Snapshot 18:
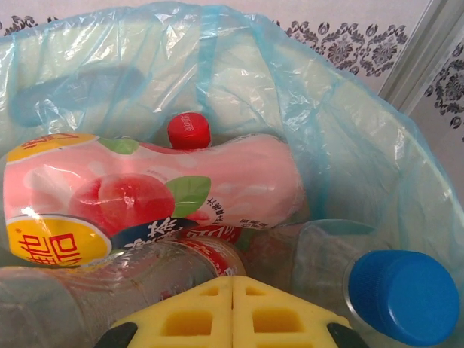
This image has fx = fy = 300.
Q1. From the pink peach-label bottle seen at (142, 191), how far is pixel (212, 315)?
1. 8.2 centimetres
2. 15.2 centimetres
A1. 1. 8.2 centimetres

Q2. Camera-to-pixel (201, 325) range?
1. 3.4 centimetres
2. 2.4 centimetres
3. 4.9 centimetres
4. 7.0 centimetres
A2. 4. 7.0 centimetres

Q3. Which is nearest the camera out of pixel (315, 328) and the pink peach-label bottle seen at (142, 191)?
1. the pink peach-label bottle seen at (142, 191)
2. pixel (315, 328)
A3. 2. pixel (315, 328)

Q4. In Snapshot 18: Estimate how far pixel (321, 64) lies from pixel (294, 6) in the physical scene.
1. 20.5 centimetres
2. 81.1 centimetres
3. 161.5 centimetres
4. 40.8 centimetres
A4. 1. 20.5 centimetres

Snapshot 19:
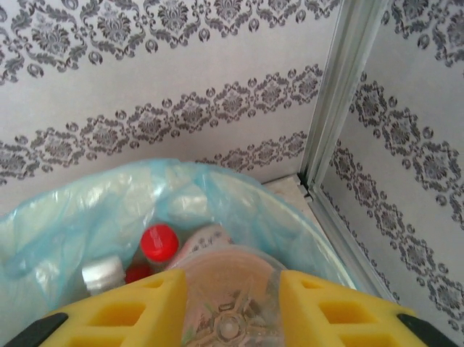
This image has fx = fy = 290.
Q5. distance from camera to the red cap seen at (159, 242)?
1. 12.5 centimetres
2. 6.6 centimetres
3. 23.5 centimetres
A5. 3. 23.5 centimetres

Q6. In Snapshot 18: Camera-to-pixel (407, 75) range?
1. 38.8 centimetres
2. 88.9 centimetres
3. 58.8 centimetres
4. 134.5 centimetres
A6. 1. 38.8 centimetres

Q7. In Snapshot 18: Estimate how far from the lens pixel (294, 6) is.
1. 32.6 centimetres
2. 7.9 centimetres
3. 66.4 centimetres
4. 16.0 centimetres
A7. 1. 32.6 centimetres

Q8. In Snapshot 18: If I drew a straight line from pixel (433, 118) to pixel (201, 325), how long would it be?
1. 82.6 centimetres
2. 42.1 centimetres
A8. 2. 42.1 centimetres

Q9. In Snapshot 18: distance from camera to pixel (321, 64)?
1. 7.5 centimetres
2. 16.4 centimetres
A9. 2. 16.4 centimetres

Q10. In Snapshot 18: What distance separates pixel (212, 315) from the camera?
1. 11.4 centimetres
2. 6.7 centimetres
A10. 2. 6.7 centimetres

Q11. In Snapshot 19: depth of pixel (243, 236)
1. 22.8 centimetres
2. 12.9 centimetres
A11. 1. 22.8 centimetres

